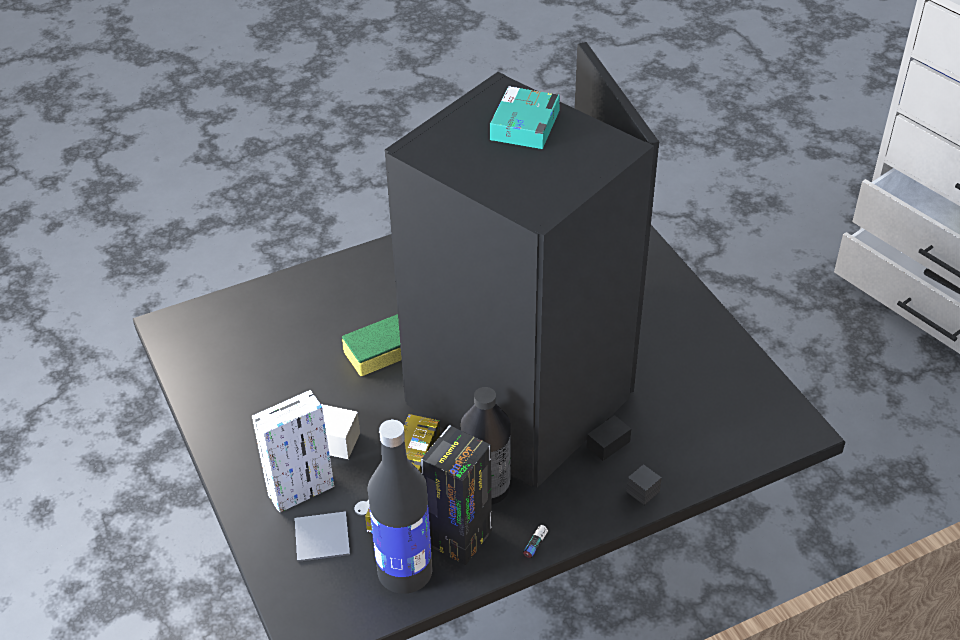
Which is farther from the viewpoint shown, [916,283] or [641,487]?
[916,283]

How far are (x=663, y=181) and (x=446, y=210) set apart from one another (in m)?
1.88

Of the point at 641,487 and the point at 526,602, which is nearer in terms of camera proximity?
the point at 641,487

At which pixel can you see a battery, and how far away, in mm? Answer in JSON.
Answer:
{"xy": [535, 541], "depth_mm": 1848}

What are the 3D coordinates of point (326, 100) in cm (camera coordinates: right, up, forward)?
(-43.5, 62.2, 375.2)

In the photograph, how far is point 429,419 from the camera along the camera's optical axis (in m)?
1.98

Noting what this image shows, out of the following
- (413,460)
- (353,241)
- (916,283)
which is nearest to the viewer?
(413,460)

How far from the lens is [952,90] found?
279.8cm

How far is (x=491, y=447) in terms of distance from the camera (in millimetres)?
1821

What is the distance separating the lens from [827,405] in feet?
9.57

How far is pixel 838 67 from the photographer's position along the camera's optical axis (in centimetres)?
383.2

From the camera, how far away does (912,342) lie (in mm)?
3049

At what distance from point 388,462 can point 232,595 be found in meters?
1.08

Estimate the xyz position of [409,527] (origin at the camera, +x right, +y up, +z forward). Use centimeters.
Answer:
(-9.1, -26.7, 170.5)

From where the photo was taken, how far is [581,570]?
2620mm

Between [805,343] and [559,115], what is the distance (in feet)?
4.86

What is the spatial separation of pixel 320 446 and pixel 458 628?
0.81 metres

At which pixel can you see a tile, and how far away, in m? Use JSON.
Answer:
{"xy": [321, 536], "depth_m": 1.871}

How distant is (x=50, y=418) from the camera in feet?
9.58
